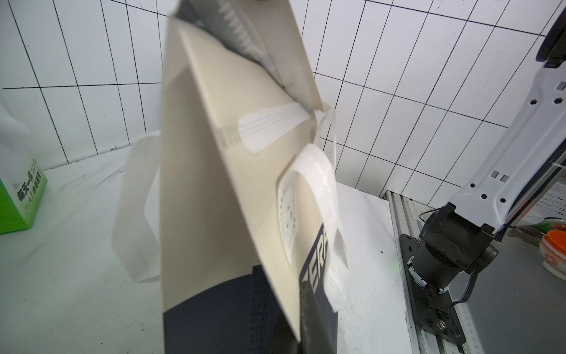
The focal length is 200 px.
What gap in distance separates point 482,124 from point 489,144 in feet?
0.178

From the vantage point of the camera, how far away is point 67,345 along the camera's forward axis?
198mm

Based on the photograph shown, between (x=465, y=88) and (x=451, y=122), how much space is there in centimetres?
7.7

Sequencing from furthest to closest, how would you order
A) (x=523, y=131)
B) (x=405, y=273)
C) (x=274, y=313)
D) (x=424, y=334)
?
1. (x=405, y=273)
2. (x=424, y=334)
3. (x=523, y=131)
4. (x=274, y=313)

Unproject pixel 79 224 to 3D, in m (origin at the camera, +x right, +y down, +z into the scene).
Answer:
(-0.325, 0.067, 0.301)

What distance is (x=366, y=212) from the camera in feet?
1.670

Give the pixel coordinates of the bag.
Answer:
(214, 183)

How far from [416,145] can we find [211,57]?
625mm

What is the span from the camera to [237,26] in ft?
0.200

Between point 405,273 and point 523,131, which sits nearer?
point 523,131

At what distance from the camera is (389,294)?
1.090 ft

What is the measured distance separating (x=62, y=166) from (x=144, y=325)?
0.379 m

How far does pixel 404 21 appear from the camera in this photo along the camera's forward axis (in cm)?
46.4

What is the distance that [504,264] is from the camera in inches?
18.32

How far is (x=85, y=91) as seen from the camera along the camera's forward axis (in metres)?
0.440

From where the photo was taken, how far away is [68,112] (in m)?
0.426

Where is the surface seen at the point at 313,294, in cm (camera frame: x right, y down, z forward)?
(0.9, 4.6, 8.4)

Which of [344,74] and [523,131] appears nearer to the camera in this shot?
[523,131]
